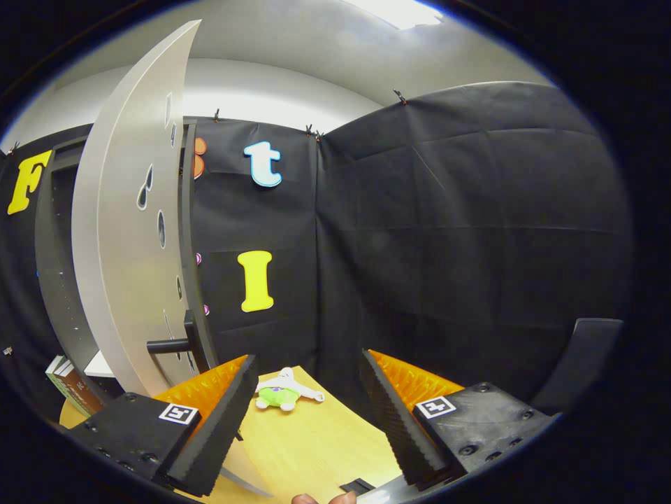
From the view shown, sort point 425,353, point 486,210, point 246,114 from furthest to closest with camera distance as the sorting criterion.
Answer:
point 246,114, point 425,353, point 486,210

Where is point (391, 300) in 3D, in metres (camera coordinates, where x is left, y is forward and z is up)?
(-0.235, 0.915, -0.227)

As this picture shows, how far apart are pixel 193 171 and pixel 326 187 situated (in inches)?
36.61

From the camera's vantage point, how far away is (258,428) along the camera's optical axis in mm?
478

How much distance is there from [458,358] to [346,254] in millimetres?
741

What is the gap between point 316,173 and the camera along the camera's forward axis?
50.27 inches

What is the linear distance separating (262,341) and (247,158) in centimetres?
107.9

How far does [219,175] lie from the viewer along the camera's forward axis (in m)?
0.910

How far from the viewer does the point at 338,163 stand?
45.62 inches

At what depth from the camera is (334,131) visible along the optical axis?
46.06 inches

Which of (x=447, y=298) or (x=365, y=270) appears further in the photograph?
(x=365, y=270)

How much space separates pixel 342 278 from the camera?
116.0 centimetres

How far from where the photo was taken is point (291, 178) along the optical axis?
3.812ft

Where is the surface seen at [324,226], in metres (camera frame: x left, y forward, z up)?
(0.057, 1.243, 0.160)

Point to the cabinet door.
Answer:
[132, 231]

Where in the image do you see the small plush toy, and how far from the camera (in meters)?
(282, 393), 0.604 meters

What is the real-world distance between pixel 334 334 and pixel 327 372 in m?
0.340

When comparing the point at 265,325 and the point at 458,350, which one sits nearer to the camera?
the point at 458,350

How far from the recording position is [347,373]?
1118mm

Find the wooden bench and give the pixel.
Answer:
(314, 442)
